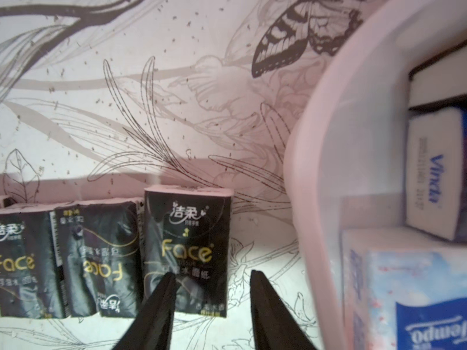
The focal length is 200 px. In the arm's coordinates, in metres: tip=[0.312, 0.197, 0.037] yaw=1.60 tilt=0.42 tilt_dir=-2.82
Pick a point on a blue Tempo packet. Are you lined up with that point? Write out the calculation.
Blue Tempo packet: at (435, 318)
Where the gripper would land: (215, 277)
Error right in the image ≈ 0.094 m
Error up in the image ≈ -0.006 m
Image right, in the arm's axes = (cos(yaw), sin(yaw)) = (cos(1.60), sin(1.60)) = (-0.029, 1.000)
Image up, in the arm's axes = (-sin(yaw), cos(yaw)) = (-1.000, -0.029)
Move = error right × image right + error up × image up = 0.094 × (-0.029, 1.000) + (-0.006) × (-1.000, -0.029) = (0.003, 0.094) m
Goal = tip + move = (0.312, 0.197) + (0.003, 0.094) = (0.315, 0.291) m
Length of the move = √(0.003² + 0.094²) = 0.094 m
Lined up (within 0.02 m)? 0.094 ≥ 0.02, so no
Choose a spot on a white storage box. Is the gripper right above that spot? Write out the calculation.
White storage box: at (347, 152)
Where the gripper would land: (215, 277)
Error right in the image ≈ 0.071 m
Error up in the image ≈ 0.060 m
Image right, in the arm's axes = (cos(yaw), sin(yaw)) = (cos(1.60), sin(1.60)) = (-0.029, 1.000)
Image up, in the arm's axes = (-sin(yaw), cos(yaw)) = (-1.000, -0.029)
Move = error right × image right + error up × image up = 0.071 × (-0.029, 1.000) + 0.060 × (-1.000, -0.029) = (-0.062, 0.069) m
Goal = tip + move = (0.312, 0.197) + (-0.062, 0.069) = (0.250, 0.266) m
Length of the move = √((-0.062)² + 0.069²) = 0.093 m
Lined up (within 0.02 m)? 0.093 ≥ 0.02, so no
